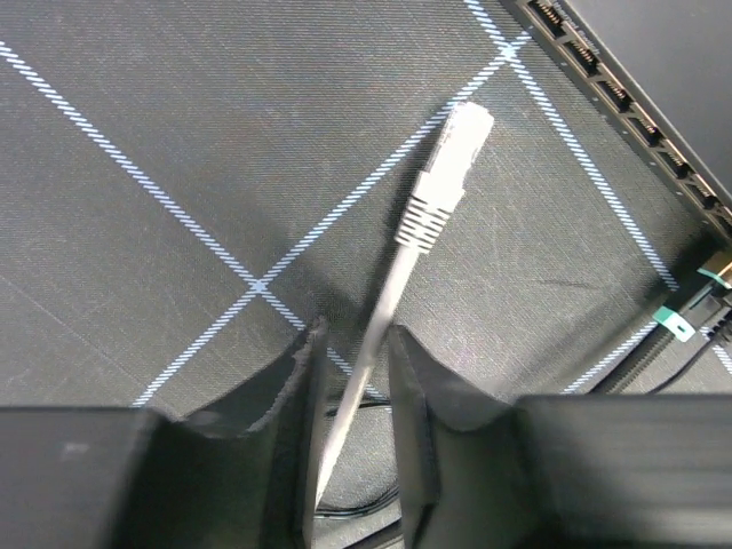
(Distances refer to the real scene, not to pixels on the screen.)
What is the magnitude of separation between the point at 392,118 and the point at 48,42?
0.097m

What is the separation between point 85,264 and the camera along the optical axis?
0.140 metres

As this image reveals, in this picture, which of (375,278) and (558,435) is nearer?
(558,435)

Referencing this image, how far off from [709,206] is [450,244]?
0.265 feet

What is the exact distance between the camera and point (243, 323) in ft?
0.492

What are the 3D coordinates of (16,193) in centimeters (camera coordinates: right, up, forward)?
(-10.5, 2.5, 13.2)

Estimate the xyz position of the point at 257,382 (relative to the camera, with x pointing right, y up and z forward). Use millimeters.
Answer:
(-23, -22, 94)

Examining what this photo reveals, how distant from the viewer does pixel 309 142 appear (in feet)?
0.441

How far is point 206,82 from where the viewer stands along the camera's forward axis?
5.01 inches

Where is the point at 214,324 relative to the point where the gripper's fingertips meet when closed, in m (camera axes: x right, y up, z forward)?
(-0.047, 0.003, 0.000)

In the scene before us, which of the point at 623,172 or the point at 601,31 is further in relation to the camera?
the point at 623,172

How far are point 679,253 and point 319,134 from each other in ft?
0.423

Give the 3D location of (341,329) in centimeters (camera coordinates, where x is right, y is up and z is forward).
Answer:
(-0.9, -1.8, 15.3)

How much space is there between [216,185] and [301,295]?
0.043 metres

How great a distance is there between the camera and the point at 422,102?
0.133 metres

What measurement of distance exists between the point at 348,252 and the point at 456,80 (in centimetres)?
6.1

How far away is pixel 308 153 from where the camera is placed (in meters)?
0.135

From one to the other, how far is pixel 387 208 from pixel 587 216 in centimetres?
6.7

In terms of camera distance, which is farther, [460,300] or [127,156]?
[460,300]

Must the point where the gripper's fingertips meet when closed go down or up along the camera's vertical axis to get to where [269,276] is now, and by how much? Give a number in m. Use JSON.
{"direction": "up", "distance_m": 0.018}

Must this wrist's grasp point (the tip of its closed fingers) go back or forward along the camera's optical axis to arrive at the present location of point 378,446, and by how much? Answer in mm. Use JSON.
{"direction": "forward", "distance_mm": 19}

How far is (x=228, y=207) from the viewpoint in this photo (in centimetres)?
13.8

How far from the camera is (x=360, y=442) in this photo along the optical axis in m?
0.167

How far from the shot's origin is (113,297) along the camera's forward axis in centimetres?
14.4

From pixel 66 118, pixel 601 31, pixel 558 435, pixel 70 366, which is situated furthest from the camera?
pixel 70 366

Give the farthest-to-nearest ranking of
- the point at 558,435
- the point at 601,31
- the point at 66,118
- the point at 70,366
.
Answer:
the point at 70,366, the point at 66,118, the point at 601,31, the point at 558,435

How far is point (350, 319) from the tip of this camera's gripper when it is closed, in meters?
0.005
